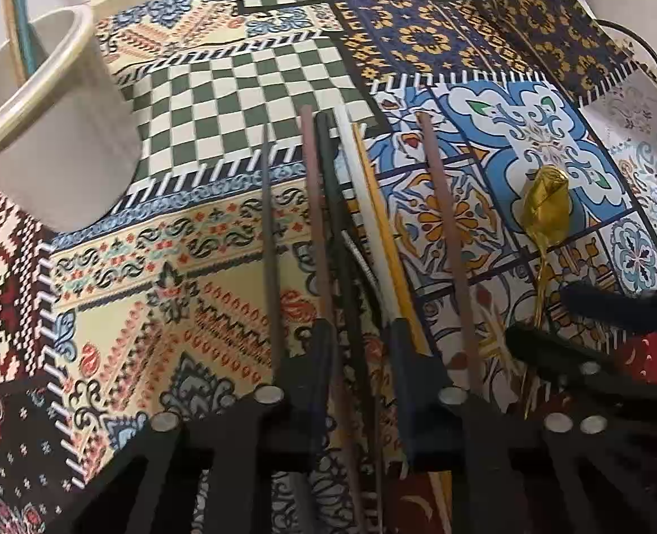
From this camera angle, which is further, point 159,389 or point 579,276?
point 579,276

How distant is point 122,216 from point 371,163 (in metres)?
0.134

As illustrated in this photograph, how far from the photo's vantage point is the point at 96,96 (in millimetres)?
112

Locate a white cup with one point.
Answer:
(40,128)

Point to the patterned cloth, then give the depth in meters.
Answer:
(193, 274), 0.151 meters

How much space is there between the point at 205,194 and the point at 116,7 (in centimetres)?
21.5

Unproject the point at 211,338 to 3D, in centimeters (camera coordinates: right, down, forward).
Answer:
(-5.1, 3.1, 14.2)

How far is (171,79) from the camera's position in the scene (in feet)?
0.613

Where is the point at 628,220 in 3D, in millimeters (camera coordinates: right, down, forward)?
(208, -29, 173)

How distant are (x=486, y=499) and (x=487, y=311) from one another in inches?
4.52

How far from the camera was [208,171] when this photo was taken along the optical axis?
0.551ft

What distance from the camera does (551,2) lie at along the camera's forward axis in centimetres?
16.1

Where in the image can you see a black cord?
(643, 43)

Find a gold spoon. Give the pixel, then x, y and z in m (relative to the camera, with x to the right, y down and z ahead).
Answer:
(544,212), at (0.115, -0.028, 0.158)

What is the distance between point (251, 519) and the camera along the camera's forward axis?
0.048 meters

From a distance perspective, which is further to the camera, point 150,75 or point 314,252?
point 150,75

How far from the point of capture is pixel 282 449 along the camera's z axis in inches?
2.74

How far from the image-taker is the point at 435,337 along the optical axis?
0.147 metres

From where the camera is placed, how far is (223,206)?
0.162 m

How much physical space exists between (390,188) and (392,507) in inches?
5.98

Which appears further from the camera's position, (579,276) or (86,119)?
(579,276)
